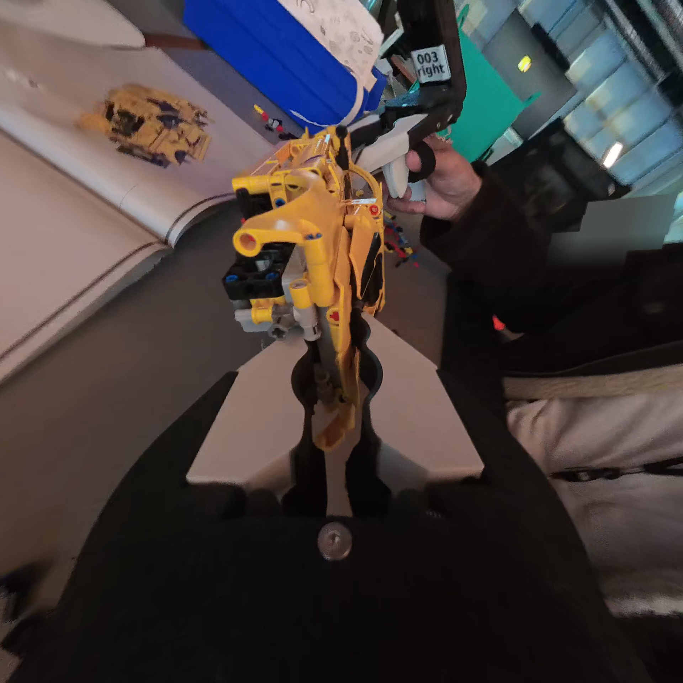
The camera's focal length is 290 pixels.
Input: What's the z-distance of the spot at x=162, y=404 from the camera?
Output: 6.6 inches
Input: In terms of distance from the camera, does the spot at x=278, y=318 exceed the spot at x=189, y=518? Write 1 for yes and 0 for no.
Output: 1
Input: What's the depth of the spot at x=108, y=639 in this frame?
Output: 1.6 inches
